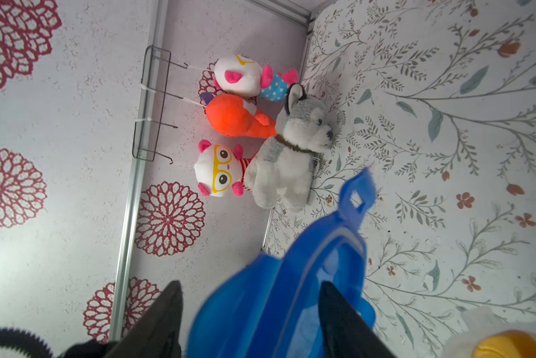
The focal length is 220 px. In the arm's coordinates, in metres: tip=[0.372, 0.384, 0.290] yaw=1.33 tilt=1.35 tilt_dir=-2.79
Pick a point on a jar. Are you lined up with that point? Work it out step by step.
Jar: at (504, 346)
Where the gripper would land, going straight down: (352, 295)
Offset right in the image ≈ 0.009 m
Offset up in the image ≈ -0.023 m
Image right, in the arm's axes = (cos(yaw), sin(yaw)) = (cos(1.33), sin(1.33)) = (0.238, 0.971)
Image up, in the arm's axes = (-sin(yaw), cos(yaw)) = (-0.971, 0.238)
Move = offset right · image right + offset up · image up = 0.009 · (0.238, 0.971) + (-0.023) · (-0.971, 0.238) = (0.024, 0.003) m
Goal = tip + move = (0.372, 0.384) + (0.024, 0.003) = (0.396, 0.387) m
Distance to move = √(0.024² + 0.003²) = 0.024 m
Lined up (within 0.02 m)? 0.024 ≥ 0.02, so no
